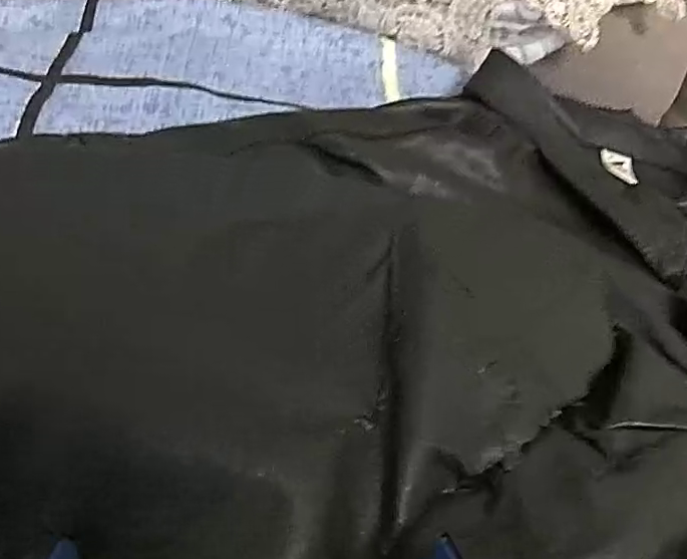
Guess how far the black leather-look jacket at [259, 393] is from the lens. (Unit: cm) About 13.8cm.
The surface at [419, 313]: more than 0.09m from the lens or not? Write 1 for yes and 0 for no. 1
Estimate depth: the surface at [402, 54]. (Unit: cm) About 32.8cm.
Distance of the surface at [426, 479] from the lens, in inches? About 5.0in.
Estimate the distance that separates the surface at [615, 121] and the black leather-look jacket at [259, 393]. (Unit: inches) About 11.6in.
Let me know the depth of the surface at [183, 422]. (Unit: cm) About 12.9cm.
